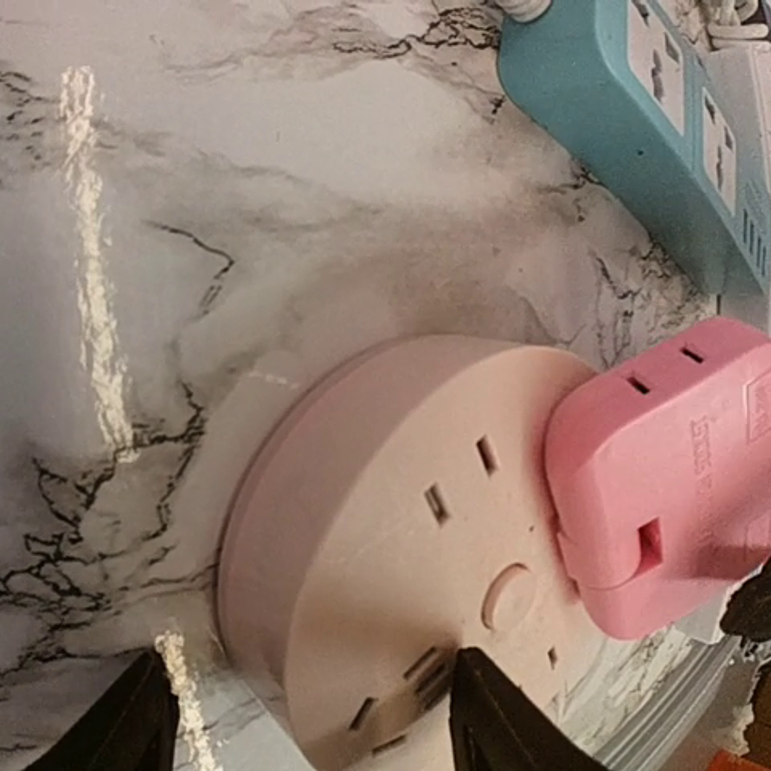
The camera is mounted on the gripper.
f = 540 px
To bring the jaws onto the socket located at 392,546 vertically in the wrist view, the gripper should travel 3.2cm up.
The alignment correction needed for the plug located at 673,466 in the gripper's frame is 6.5cm right and 4.2cm up.
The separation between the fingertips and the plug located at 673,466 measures 7.7cm.
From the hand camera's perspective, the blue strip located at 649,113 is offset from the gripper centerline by 10.8cm up.
